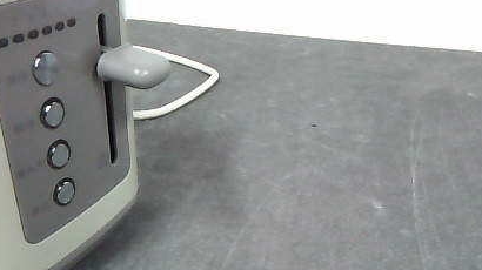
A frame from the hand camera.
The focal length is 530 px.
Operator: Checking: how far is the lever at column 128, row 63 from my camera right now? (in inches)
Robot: 9.9 inches
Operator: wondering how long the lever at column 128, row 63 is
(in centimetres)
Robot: 3.2 centimetres
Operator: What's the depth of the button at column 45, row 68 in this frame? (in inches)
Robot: 8.9 inches
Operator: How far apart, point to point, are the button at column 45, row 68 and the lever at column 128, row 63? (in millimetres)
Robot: 38 millimetres
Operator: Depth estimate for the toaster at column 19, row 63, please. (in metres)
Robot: 0.214 metres
